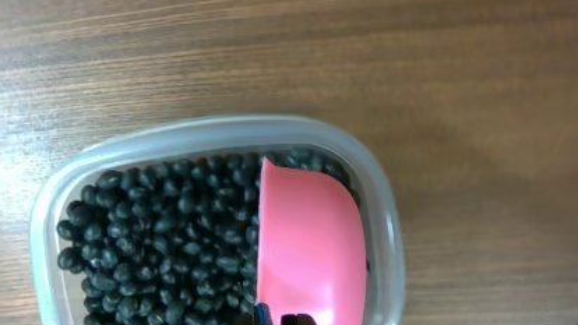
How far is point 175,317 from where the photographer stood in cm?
20.1

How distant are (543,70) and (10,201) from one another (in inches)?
12.55

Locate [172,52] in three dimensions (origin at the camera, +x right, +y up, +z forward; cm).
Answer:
(-6.7, 6.4, 26.1)

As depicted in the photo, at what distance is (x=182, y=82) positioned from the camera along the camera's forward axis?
26.1 cm

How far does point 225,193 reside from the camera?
20.5 cm

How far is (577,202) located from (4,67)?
339mm

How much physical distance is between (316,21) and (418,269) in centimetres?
15.2

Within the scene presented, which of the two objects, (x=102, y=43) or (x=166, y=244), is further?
(x=102, y=43)

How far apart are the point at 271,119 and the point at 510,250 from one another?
0.527ft

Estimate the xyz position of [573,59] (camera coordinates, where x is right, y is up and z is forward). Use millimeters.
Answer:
(153, 56, 248)

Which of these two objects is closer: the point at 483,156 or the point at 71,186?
the point at 71,186

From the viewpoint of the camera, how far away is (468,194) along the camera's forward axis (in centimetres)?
25.5

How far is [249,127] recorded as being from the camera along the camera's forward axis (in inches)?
7.47

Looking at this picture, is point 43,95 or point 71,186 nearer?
point 71,186

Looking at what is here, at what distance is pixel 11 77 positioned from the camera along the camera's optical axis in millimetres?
267

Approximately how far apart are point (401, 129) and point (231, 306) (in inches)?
5.20

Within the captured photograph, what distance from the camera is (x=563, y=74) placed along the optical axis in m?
0.248

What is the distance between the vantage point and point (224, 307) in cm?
21.0

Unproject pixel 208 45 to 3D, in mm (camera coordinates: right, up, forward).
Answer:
(-46, 67, 259)

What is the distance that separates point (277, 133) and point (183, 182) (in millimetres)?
51

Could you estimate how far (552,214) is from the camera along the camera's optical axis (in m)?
0.252
